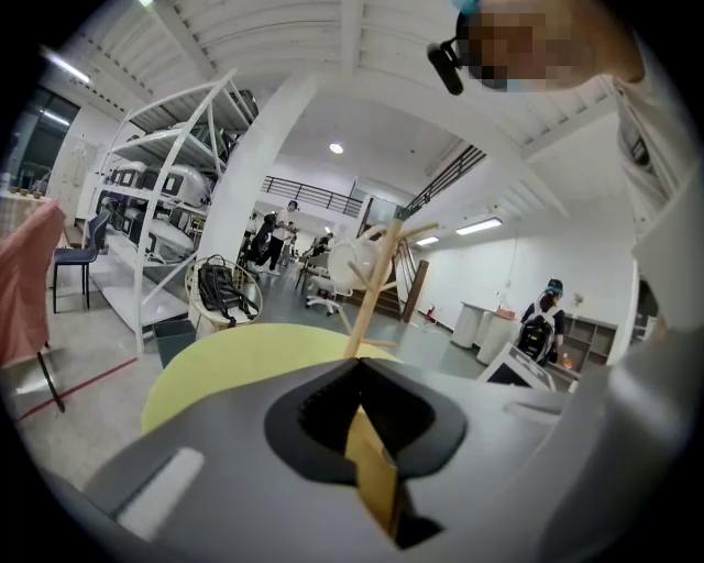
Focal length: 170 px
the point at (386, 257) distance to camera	0.27 m
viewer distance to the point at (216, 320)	0.74 m
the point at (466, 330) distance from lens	2.47 m
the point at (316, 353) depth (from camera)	0.39 m
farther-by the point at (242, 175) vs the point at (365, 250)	0.72 m
